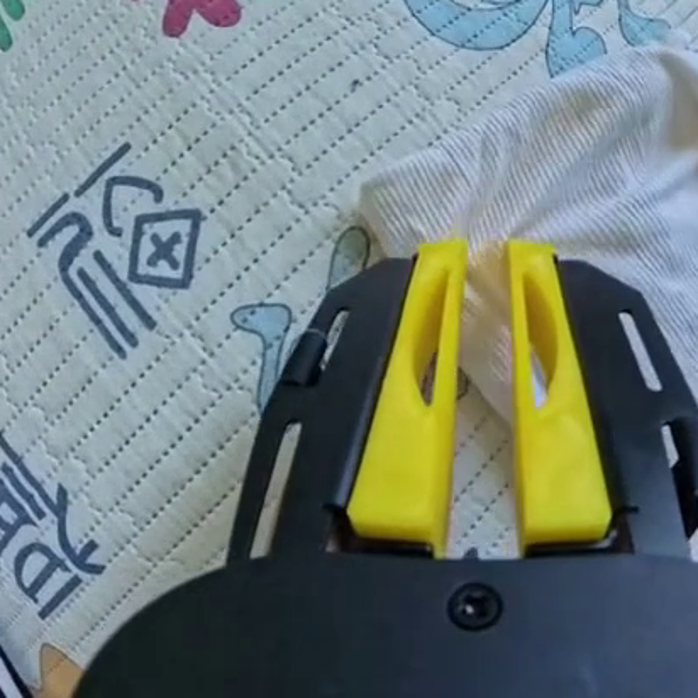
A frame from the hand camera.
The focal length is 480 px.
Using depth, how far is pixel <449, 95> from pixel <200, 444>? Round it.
distance from pixel <449, 95> to pixel <200, 444> is roughly 18 cm
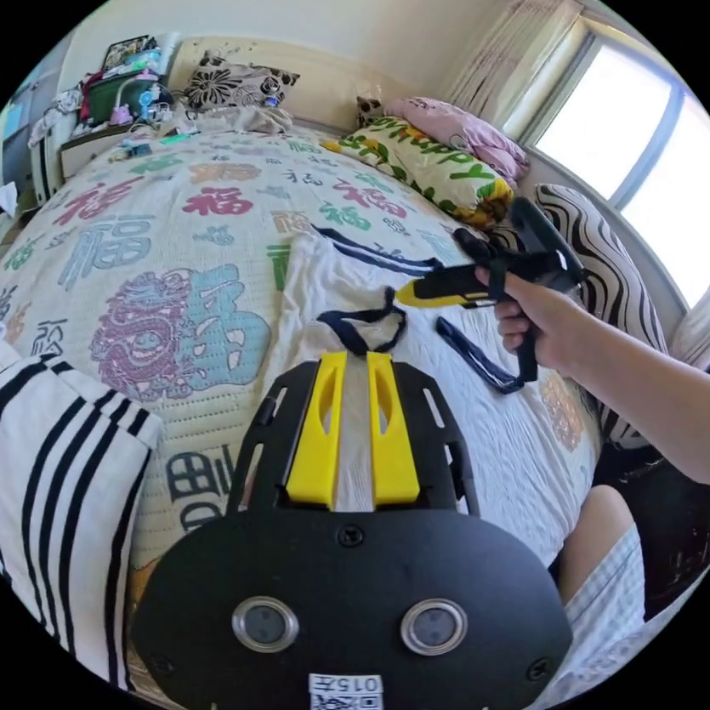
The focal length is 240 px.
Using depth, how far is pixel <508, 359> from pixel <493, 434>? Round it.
distance from pixel <508, 359> to pixel <493, 434> is roughly 18 cm
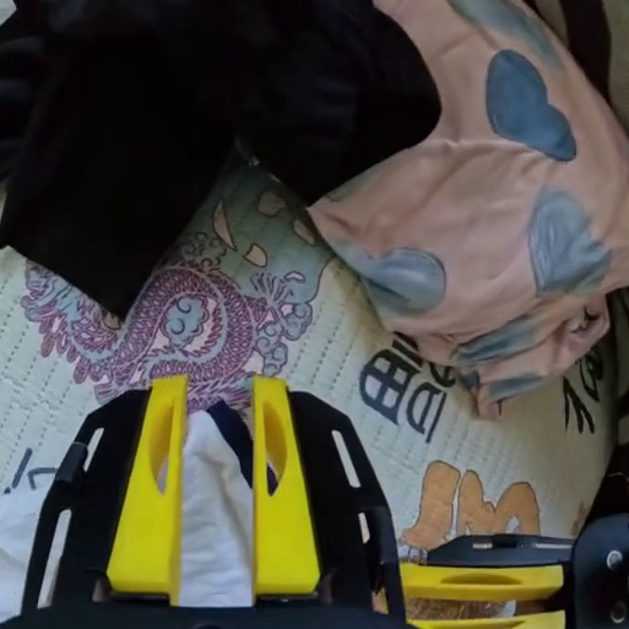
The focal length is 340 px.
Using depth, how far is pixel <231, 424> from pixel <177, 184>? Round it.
distance from pixel <231, 424> to pixel <177, 184> is roughly 11 cm
